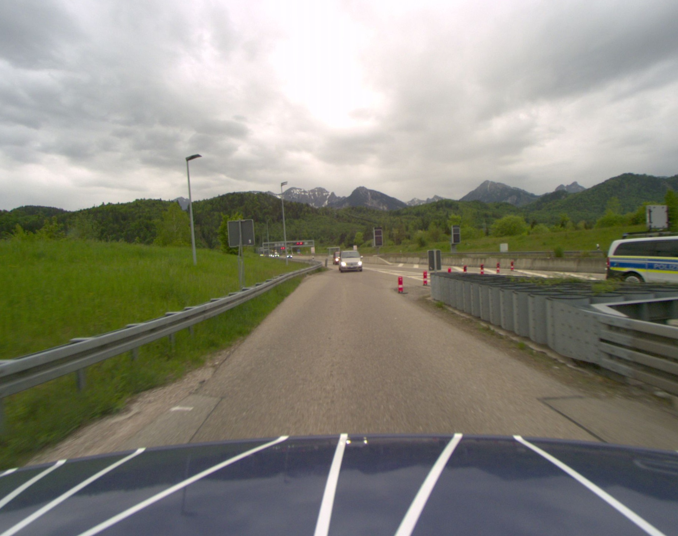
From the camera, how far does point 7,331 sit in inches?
222

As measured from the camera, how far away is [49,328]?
20.0 ft

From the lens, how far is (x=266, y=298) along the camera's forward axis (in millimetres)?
12564

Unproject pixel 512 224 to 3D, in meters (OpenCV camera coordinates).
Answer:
(37.34, -9.36, 72.02)

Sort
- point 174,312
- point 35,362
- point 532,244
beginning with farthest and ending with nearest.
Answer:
point 532,244 → point 174,312 → point 35,362

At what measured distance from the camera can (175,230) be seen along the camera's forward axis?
5065 centimetres

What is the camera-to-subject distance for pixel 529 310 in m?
5.72

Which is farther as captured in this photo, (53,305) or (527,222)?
(527,222)

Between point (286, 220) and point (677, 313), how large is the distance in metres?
39.1

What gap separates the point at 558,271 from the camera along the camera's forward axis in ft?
72.5

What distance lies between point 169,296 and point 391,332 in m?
5.91

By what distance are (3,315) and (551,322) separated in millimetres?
9094

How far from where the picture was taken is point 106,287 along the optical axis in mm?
8990

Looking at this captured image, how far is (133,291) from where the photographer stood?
29.6 ft

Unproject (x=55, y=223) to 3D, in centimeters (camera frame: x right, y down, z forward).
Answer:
(-2303, -363, 2787)

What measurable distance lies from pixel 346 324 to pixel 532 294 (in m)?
4.27

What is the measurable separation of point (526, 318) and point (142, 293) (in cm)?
912

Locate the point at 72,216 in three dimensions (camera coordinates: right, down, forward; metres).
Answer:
(-21.41, -4.17, 27.55)

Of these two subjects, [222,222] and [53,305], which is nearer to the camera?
[53,305]

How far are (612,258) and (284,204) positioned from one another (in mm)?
34584

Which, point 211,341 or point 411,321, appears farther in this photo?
point 411,321

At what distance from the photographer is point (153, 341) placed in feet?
17.2

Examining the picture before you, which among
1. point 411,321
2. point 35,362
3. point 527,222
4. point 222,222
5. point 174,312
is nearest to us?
point 35,362
